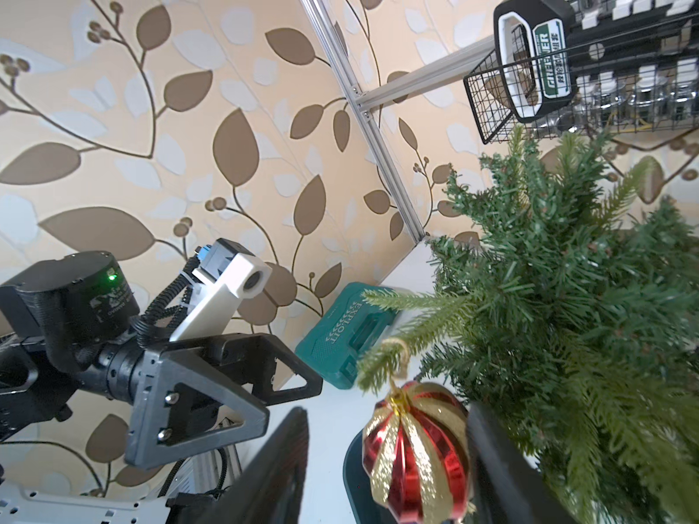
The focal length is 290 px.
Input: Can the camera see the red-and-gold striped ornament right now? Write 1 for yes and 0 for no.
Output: 1
